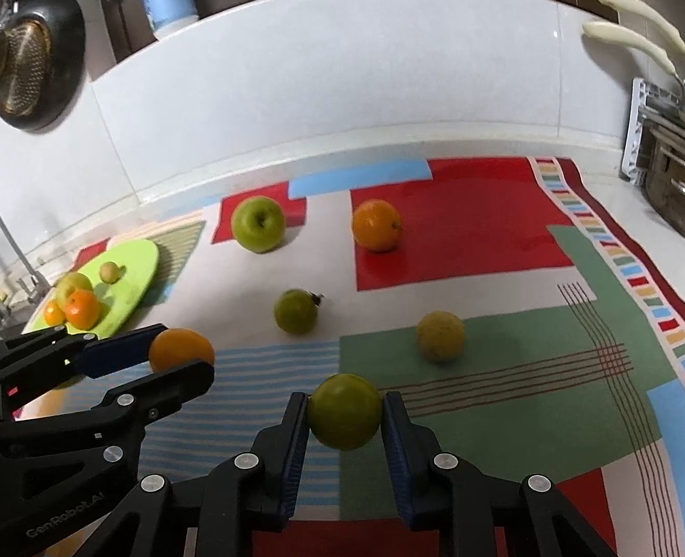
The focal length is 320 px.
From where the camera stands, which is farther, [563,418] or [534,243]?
[534,243]

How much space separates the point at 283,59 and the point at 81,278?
12.82 inches

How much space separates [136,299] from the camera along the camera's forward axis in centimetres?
24.2

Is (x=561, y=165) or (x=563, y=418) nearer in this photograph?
(x=563, y=418)

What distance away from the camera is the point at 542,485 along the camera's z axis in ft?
0.18

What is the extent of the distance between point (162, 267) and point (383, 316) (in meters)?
0.25

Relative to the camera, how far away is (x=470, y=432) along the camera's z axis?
0.13 metres

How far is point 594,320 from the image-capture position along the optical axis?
165mm

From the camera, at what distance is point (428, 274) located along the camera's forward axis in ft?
0.74

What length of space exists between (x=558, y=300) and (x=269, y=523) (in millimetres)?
215

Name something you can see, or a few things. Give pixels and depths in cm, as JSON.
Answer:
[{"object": "green citrus fruit", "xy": [344, 418], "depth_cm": 10.2}, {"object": "patchwork cloth", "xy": [470, 270], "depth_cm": 22.0}]

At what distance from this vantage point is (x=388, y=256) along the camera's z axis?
0.813 ft

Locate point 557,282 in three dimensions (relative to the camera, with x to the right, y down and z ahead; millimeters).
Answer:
(158, -1, 196)

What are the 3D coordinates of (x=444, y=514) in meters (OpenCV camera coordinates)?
(0.025, 0.056, 0.058)

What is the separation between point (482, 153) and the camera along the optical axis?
1.115ft

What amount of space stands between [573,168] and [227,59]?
426 millimetres

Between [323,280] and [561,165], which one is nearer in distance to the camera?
[323,280]

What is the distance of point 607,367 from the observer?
138 millimetres
